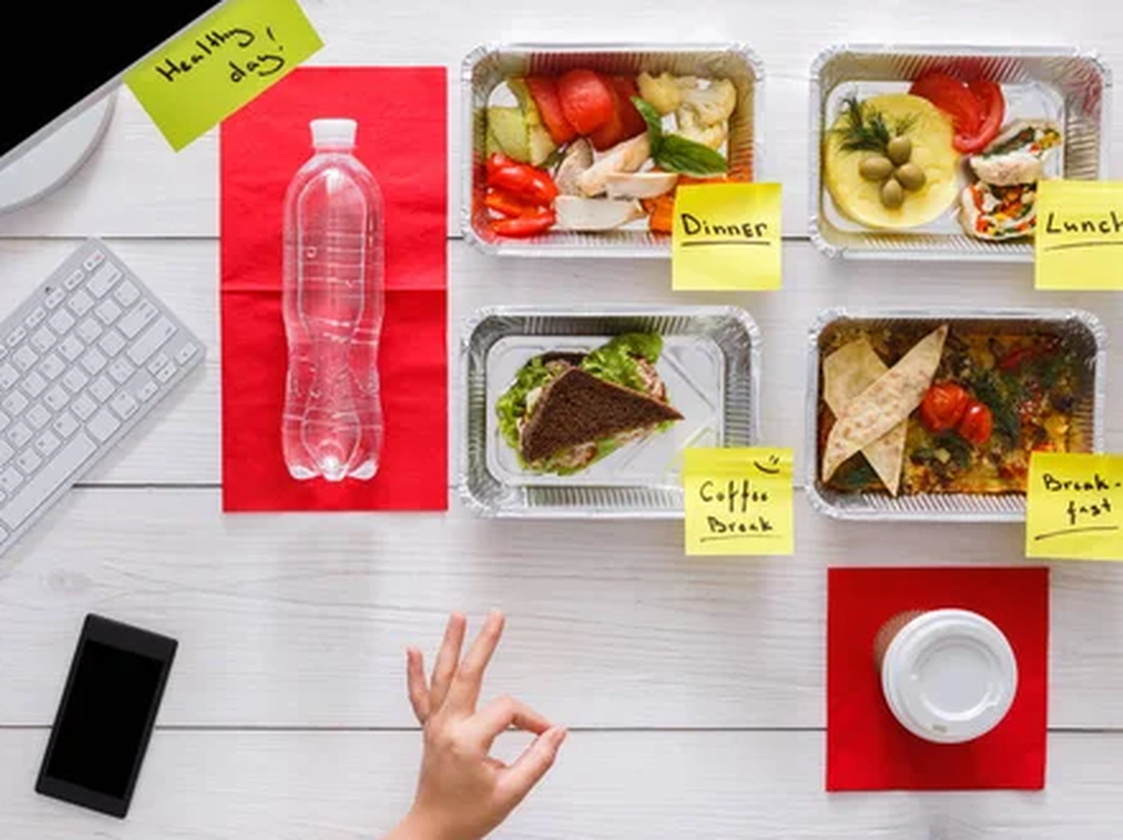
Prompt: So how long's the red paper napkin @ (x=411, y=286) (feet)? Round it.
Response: Around 1 ft, longest side.

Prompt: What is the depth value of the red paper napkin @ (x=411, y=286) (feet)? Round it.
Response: Depth: 4 ft.

